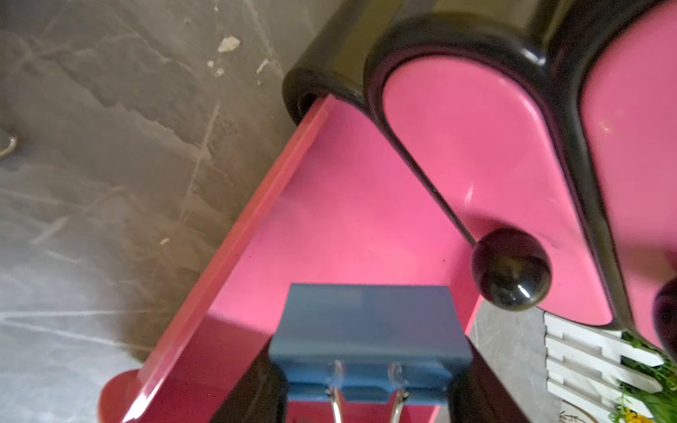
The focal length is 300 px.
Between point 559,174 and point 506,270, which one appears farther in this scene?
point 506,270

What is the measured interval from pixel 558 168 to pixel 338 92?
7.6cm

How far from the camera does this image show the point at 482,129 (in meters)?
0.08

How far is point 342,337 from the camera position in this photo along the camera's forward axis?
77 mm

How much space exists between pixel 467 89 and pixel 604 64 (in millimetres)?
29

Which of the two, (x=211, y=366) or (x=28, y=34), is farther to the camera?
(x=211, y=366)

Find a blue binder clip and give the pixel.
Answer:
[369, 329]

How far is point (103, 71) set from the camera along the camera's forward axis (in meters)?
0.11

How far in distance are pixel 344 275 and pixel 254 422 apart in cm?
10.7

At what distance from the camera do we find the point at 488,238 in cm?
12.3

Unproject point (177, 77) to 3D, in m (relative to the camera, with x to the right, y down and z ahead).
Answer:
(-0.066, -0.052, 0.125)

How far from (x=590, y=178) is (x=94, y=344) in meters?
0.17

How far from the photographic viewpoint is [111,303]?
125 millimetres

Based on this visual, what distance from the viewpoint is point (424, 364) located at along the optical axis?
7.4 cm

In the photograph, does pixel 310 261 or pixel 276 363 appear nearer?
pixel 276 363

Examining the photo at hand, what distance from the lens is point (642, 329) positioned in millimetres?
131

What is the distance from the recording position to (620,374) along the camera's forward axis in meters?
0.36

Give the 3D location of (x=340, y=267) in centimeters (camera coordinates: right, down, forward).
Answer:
(0.2, 2.9, 17.4)
